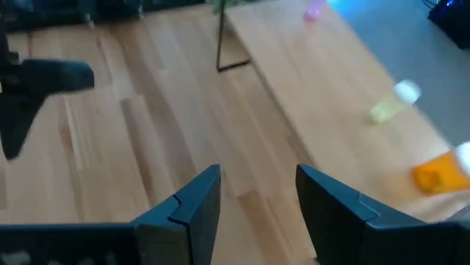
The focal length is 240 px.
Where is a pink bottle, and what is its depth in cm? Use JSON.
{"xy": [312, 13], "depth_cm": 39.8}
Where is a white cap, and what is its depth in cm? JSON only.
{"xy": [407, 88], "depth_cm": 27.2}
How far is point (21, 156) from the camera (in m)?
0.372
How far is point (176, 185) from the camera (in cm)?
38.8
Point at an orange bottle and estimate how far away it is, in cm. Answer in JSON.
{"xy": [441, 176], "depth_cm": 25.9}
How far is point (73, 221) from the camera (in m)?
0.343
